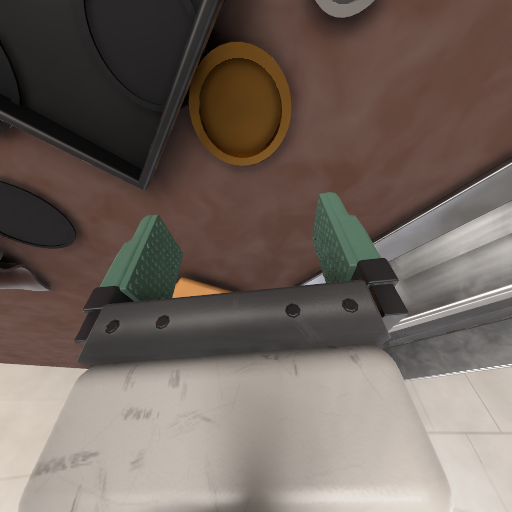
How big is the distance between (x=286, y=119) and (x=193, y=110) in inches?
2.76

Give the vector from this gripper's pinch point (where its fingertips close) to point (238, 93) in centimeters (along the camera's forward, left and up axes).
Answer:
(1.5, 0.4, 10.1)

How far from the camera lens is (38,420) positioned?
3.536 feet

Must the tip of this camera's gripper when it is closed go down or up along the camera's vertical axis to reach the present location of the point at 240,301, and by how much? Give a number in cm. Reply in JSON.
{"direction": "down", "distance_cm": 3.4}

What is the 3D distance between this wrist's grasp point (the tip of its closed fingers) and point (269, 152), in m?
0.084

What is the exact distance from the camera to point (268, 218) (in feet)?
0.777

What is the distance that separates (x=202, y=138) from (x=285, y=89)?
2.80 inches

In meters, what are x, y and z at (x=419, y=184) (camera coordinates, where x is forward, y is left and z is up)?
(0.210, -0.175, 0.077)

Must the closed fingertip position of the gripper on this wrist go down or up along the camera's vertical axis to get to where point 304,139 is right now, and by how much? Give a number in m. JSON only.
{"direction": "up", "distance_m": 0.083}

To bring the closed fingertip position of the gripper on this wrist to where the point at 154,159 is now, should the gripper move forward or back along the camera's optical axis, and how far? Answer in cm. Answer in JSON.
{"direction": "forward", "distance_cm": 2.7}

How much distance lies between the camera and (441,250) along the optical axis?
0.300 m

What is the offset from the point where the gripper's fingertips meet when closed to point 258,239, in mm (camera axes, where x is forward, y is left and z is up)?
(134, -13, 3)

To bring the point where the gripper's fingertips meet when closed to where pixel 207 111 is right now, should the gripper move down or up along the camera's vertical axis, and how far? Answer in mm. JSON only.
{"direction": "up", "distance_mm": 93}

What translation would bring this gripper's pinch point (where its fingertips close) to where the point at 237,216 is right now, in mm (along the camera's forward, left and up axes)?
(103, 13, 28)

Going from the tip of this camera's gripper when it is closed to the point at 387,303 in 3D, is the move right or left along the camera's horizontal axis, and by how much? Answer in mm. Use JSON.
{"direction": "right", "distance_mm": 54}

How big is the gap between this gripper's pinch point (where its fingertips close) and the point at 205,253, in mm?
165

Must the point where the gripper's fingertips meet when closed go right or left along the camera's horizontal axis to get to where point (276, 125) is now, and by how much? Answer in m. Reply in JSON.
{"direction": "right", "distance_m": 0.026}

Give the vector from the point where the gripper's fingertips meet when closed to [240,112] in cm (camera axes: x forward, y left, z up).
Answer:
(2.4, 0.3, 9.4)

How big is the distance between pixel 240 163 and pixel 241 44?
0.240ft

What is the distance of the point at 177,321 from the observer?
65 millimetres
